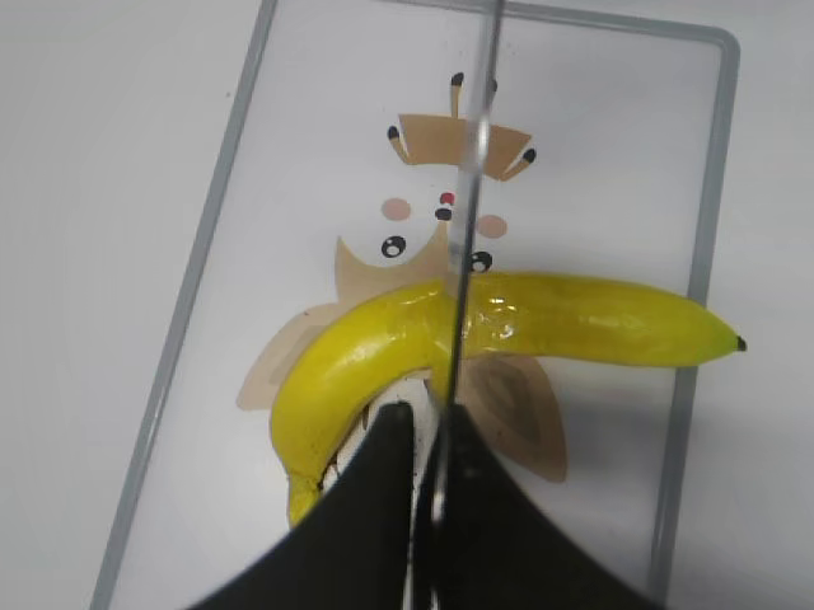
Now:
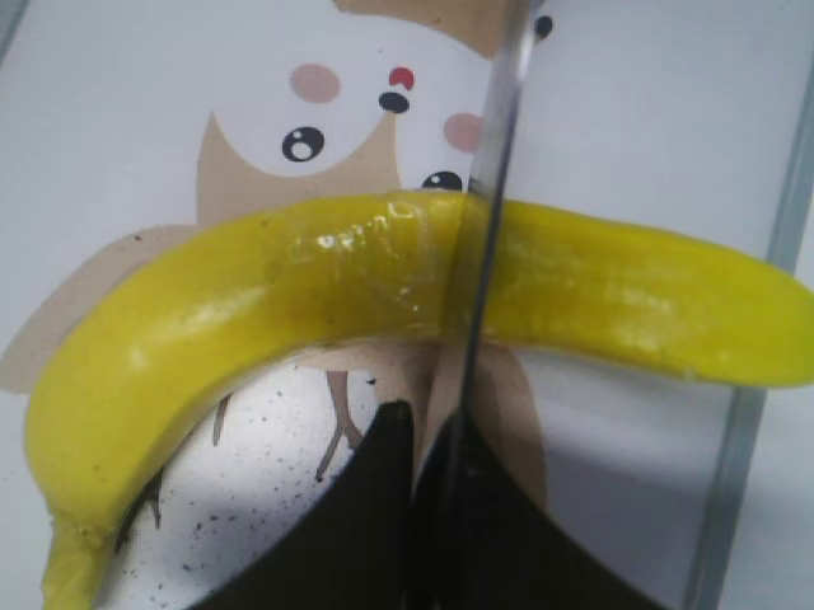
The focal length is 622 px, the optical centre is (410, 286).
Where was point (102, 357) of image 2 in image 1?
[310, 385]
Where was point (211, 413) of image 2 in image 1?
[361, 412]
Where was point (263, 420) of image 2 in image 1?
hidden
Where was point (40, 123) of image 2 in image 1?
[243, 255]
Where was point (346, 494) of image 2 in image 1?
on the gripper
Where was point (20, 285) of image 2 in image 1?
[245, 350]
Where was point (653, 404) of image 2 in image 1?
[627, 380]
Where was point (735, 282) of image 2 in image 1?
[650, 305]
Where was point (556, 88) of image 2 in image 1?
[543, 191]
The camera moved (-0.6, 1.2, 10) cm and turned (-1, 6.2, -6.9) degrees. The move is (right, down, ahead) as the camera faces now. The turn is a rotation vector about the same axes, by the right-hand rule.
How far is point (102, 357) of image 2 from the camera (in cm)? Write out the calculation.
Match in image 1: (310, 385)
Lens distortion: small
Without the rotation = (310, 385) rotated by (1, -6.2, 6.9) degrees = (229, 359)
Parallax in x = 229 - 102 = 127 px
Pixels from centre = 229 - 410 = -181 px
Depth = (focal length × move right - pixels from centre × move ahead) / parallax = (622 × (-0.6) - (-181) × 10) / 127 = (-373.2 - (-1810)) / 127 = 1436.8 / 127 = 11.3 cm
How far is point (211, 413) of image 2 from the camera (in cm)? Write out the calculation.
Match in image 1: (361, 412)
Lens distortion: small
Without the rotation = (361, 412) rotated by (1, -6.2, 6.9) degrees = (278, 392)
Parallax in x = 278 - 211 = 67 px
Pixels from centre = 278 - 410 = -132 px
Depth = (focal length × move right - pixels from centre × move ahead) / parallax = (622 × (-0.6) - (-132) × 10) / 67 = (-373.2 - (-1320)) / 67 = 946.8 / 67 = 14.1 cm
